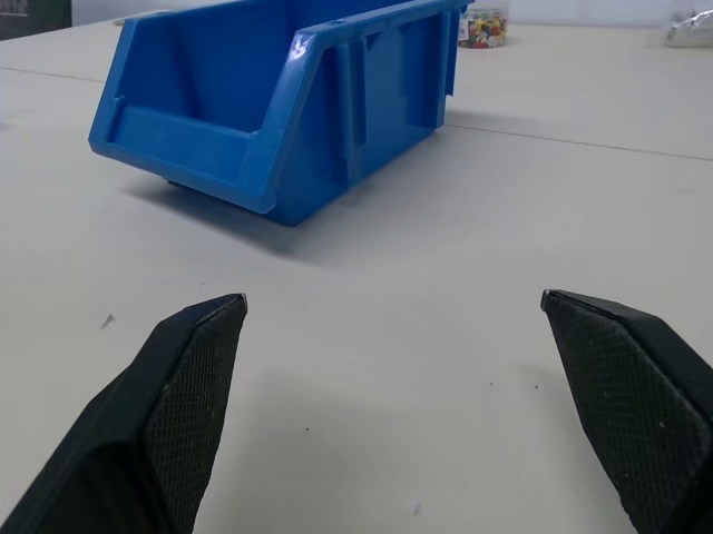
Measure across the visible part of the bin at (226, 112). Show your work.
True size ≈ 19.4 cm
Edge pixels: (96, 112), (443, 112)
Size in pixels = 443 - 96 = 347 px
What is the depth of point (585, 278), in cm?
15.6
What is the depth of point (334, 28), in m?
0.168
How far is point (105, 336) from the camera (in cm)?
15.0
